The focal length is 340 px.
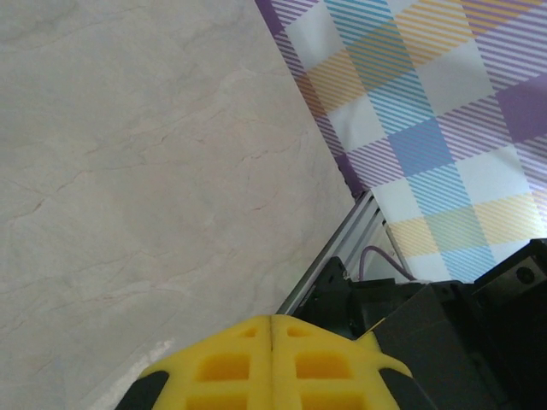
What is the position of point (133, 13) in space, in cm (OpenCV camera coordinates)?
(-15.0, -21.5, 37.0)

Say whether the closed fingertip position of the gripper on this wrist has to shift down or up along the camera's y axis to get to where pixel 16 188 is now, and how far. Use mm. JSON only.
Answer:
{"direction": "up", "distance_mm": 49}

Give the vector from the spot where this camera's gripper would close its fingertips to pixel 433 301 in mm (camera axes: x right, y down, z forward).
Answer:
(54, -3, 19)

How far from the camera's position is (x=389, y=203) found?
68.0cm

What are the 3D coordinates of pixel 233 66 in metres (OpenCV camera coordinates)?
(-0.049, -0.198, 0.472)

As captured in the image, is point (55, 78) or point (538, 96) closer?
point (55, 78)

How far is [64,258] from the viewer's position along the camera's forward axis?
0.265 m

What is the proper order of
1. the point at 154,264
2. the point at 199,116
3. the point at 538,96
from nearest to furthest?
1. the point at 154,264
2. the point at 199,116
3. the point at 538,96

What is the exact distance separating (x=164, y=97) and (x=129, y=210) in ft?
0.457

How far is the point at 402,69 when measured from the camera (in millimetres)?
556

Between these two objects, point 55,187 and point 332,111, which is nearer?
point 55,187

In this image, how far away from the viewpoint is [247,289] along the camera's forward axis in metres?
0.392

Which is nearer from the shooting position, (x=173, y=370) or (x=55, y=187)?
(x=173, y=370)

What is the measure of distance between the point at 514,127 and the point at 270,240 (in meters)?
0.421

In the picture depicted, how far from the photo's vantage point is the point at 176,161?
364mm

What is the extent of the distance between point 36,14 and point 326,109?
0.482 meters

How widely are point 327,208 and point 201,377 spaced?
1.649 ft

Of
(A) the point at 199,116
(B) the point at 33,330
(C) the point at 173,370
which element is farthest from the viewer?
(A) the point at 199,116

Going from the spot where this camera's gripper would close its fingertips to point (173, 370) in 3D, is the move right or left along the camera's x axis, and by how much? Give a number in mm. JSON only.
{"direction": "left", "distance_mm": 19}

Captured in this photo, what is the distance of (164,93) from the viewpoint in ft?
1.226

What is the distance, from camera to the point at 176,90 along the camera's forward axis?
1.270 ft

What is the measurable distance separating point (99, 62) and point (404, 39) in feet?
1.491

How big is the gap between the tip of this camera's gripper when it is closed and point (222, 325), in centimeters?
28.3

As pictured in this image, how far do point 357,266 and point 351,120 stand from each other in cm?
27.4

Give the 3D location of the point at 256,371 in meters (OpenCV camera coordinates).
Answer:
(-0.002, 0.031, 0.063)

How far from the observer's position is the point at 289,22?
61.3 cm

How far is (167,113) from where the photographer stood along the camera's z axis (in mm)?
370
